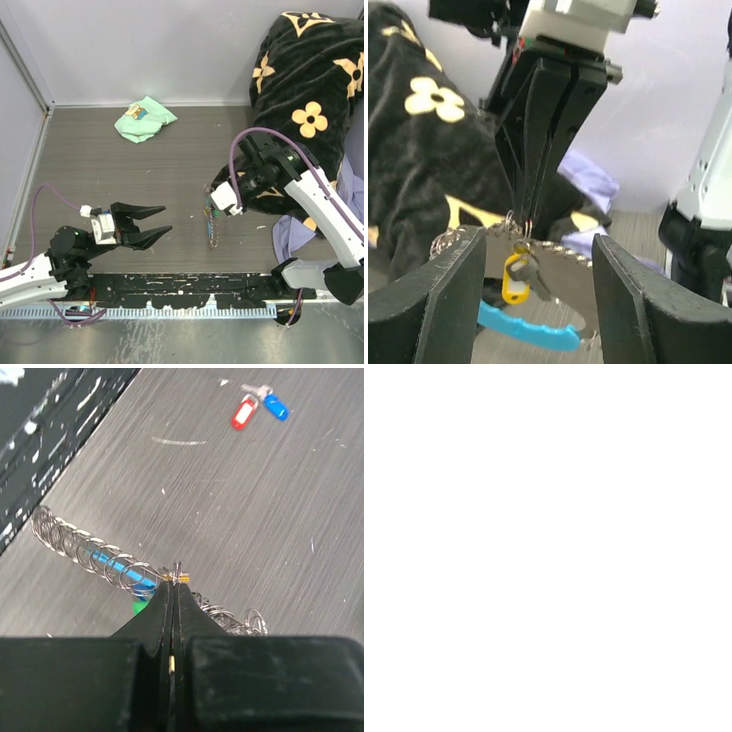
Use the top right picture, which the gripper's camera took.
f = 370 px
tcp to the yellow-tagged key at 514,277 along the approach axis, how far 4.7 cm
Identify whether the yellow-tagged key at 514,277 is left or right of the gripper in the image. Left
